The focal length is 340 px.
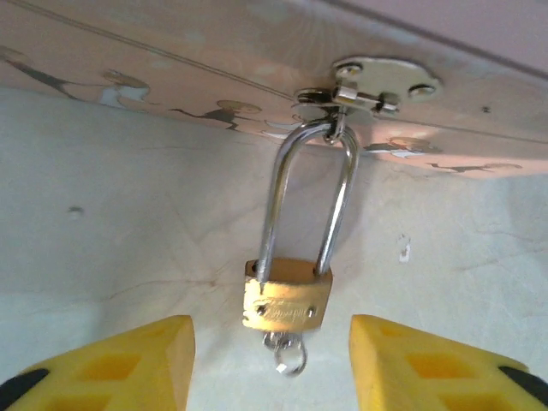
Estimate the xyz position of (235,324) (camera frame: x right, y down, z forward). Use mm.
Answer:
(-13, 46, 131)

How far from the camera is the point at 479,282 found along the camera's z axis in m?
0.168

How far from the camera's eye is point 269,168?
0.136 m

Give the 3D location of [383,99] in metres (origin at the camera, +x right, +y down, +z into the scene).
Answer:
(0.024, -0.023, 0.072)

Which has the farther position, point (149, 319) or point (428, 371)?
point (149, 319)

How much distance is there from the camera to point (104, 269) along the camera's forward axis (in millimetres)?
118

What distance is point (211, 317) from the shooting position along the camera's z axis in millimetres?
129

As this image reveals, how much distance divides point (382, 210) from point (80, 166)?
12.3 centimetres

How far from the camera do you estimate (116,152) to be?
4.69 inches

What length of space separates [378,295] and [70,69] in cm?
14.1

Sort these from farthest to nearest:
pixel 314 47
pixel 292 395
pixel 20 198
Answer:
pixel 292 395
pixel 20 198
pixel 314 47

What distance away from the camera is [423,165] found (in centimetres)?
15.2

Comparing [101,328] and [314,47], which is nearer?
[314,47]

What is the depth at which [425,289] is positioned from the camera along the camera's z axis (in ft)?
0.518

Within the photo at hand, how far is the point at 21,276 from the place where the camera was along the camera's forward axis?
0.110 m

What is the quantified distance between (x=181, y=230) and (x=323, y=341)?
7.5 centimetres

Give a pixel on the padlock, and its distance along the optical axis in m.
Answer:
(285, 301), 0.119 m
